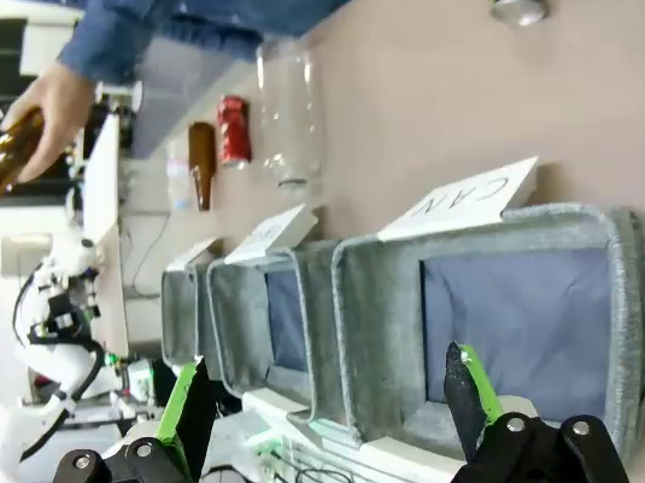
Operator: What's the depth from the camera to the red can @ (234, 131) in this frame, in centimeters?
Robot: Roughly 77.5 centimeters.
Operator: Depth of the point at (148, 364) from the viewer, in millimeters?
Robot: Approximately 1859 millimeters.
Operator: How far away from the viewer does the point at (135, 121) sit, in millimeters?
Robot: 4567 millimeters.
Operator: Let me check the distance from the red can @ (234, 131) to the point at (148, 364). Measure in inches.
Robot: My estimate is 58.0 inches.
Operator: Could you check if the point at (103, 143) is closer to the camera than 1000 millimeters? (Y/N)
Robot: N
